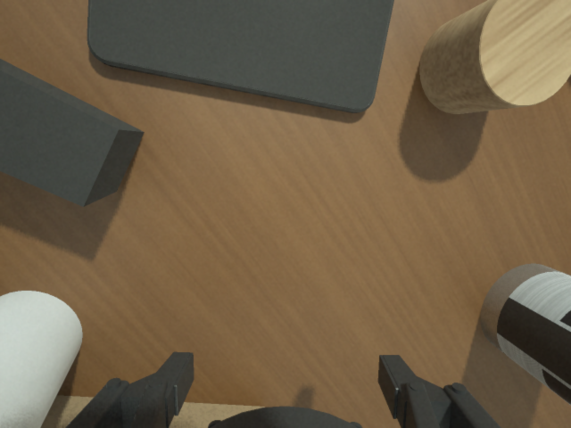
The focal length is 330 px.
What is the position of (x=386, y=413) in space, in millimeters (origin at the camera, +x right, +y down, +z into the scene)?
(74, 145, 238)

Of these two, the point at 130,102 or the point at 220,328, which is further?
the point at 220,328

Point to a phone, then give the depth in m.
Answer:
(251,45), 0.162 m

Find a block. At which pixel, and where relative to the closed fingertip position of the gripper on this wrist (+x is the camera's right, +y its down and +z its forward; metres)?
[61, 139], offset (-0.088, -0.095, -0.015)

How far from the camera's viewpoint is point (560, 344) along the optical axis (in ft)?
0.58

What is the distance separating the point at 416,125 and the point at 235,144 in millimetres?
107

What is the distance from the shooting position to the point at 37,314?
160mm

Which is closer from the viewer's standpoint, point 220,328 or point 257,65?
point 257,65

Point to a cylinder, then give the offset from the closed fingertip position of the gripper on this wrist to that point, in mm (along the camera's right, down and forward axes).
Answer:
[499, 56], offset (94, -136, 2)

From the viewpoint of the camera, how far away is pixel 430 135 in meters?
0.20

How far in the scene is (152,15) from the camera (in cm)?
15.2

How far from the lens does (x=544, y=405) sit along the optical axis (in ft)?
0.86

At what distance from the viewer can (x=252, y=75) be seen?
0.17 metres

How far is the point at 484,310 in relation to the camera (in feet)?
0.75

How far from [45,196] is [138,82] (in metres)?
0.08

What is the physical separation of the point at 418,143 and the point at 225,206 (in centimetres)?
12.1

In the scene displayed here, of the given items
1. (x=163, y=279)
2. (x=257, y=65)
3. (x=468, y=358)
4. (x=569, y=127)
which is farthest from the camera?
(x=468, y=358)

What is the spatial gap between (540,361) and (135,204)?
0.24m

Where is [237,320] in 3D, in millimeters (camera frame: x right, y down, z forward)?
(-29, 66, 202)

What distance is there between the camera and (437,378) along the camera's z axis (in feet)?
0.78
